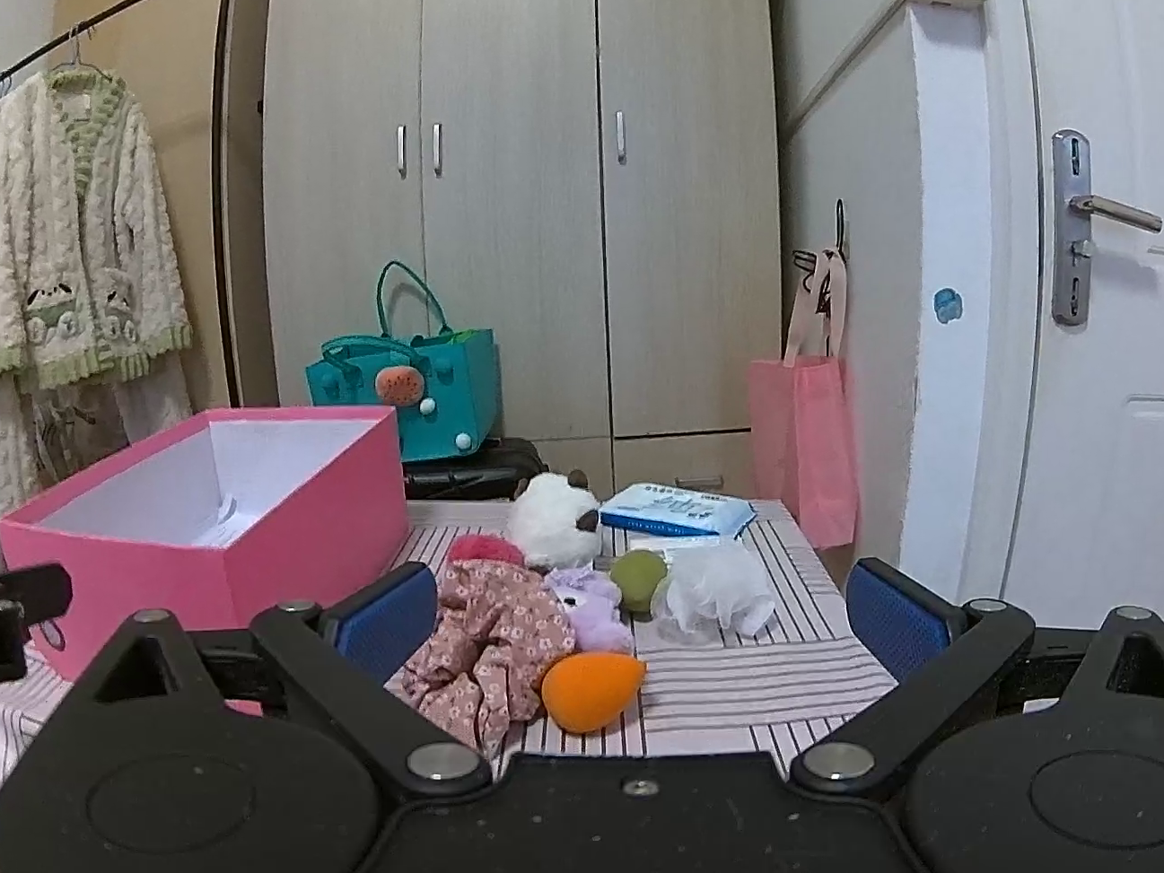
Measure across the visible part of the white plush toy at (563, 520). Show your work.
Actual size ≈ 6.4 cm
Opposite edges: (507, 522), (597, 520)
Size in the image = sqrt((597 - 507)^2 + (522 - 520)^2) = 90 px
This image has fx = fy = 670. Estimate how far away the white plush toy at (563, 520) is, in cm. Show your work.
Distance = focal length * actual size / size in the image = 670 * 6.4 / 90 = 47.6 cm
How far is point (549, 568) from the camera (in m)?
0.447
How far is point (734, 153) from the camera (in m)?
1.216
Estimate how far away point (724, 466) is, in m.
1.365
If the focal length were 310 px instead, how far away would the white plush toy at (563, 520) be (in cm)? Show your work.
Distance = focal length * actual size / size in the image = 310 * 6.4 / 90 = 22.0 cm
